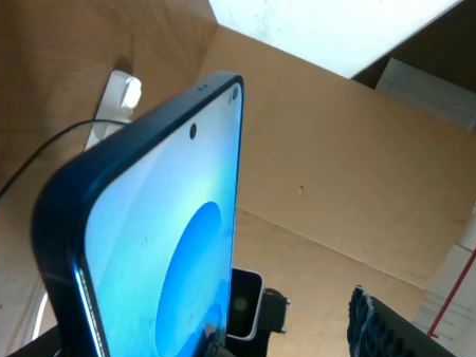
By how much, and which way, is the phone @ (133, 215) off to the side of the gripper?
Left: 18 millimetres.

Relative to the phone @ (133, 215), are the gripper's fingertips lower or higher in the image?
Lower.

